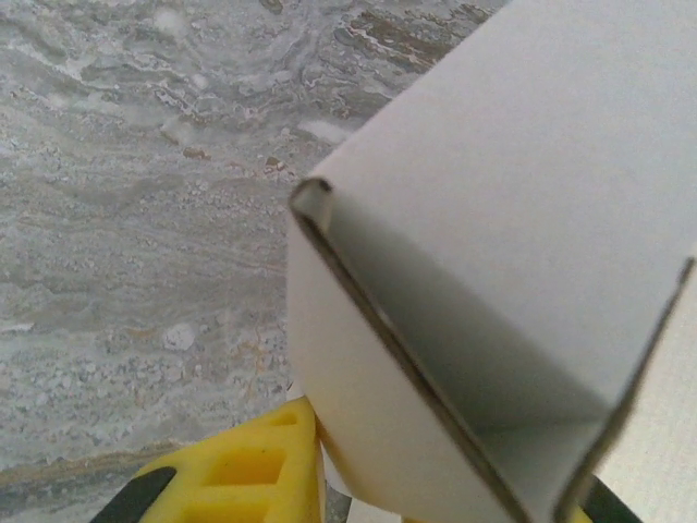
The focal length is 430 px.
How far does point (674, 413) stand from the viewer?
16.1 cm

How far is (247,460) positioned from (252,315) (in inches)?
3.57

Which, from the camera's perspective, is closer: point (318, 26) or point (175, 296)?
point (175, 296)

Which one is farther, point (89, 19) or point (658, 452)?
point (89, 19)

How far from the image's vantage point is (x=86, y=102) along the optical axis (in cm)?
19.2

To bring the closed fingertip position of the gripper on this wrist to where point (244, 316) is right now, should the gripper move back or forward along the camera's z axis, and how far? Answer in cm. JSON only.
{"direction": "forward", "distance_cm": 6.5}

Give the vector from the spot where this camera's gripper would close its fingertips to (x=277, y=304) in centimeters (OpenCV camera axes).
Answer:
(-3.0, -1.9, 6.9)

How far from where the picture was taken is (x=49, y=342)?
0.475 ft

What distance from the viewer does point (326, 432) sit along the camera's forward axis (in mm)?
86

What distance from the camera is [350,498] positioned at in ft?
0.449

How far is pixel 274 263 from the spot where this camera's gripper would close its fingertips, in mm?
90

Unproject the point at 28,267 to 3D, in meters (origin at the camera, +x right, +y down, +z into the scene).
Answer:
(-0.119, 0.002, 0.155)

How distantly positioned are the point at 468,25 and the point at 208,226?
200 mm

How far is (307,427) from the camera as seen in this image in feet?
0.249

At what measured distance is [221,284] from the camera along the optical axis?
6.39 inches

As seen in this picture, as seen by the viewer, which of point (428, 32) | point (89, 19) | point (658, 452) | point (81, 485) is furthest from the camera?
point (428, 32)

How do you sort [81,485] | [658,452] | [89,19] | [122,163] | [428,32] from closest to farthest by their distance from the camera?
1. [81,485]
2. [658,452]
3. [122,163]
4. [89,19]
5. [428,32]

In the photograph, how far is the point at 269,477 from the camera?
7.2 cm

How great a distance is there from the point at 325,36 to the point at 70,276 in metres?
0.175

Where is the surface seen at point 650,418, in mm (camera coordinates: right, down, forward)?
(112, 59, 160)

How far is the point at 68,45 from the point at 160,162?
8.7 centimetres

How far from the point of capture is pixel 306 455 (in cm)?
6.7

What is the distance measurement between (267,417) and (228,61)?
194mm

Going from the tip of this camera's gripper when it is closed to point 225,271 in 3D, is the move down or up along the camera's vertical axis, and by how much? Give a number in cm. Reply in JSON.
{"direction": "up", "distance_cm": 3.1}

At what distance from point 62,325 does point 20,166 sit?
0.075m

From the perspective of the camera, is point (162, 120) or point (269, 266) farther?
point (162, 120)

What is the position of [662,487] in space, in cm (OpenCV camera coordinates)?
(11.0, 8.0, 15.0)
